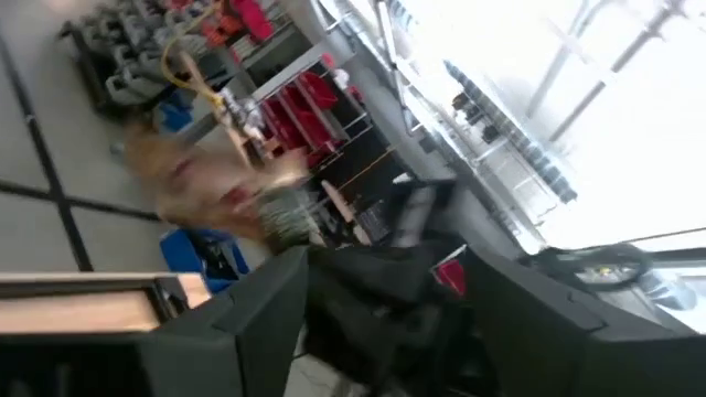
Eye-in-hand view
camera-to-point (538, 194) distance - 3.87 m.
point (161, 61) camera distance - 2.46 m.
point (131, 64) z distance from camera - 2.56 m.
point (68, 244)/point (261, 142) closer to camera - Point (68, 244).
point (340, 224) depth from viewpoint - 4.81 m.
